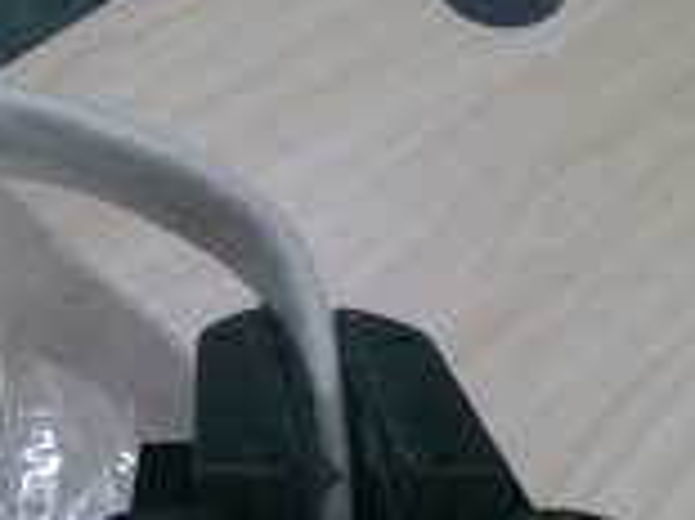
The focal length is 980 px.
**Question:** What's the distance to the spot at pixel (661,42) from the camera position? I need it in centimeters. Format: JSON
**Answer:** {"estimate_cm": 38.0}

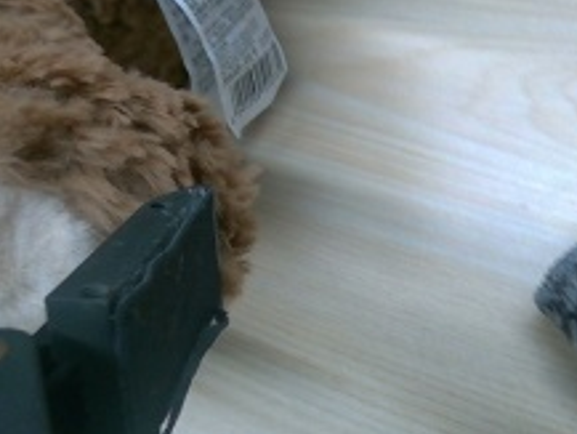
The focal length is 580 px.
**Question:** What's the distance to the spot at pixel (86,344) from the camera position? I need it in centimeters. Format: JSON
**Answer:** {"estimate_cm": 6.7}

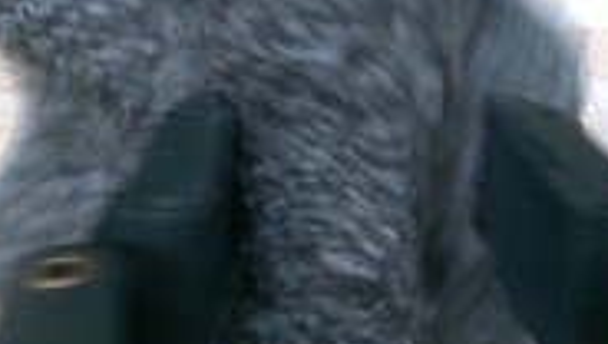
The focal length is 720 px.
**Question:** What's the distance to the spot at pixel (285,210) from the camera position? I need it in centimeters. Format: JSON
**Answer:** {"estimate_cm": 9.8}

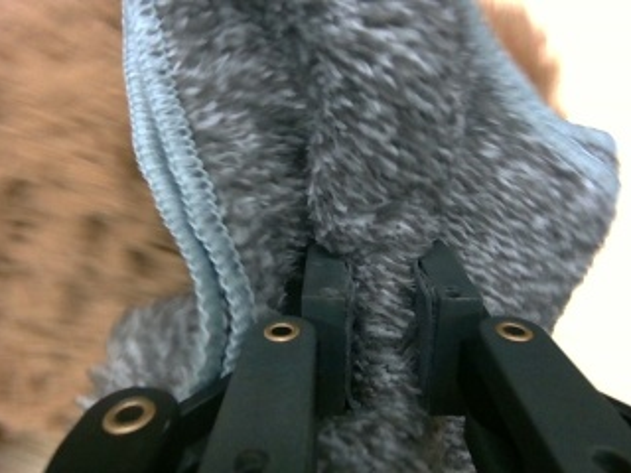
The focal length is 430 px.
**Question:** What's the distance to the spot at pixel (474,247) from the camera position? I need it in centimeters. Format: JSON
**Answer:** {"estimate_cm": 9.5}

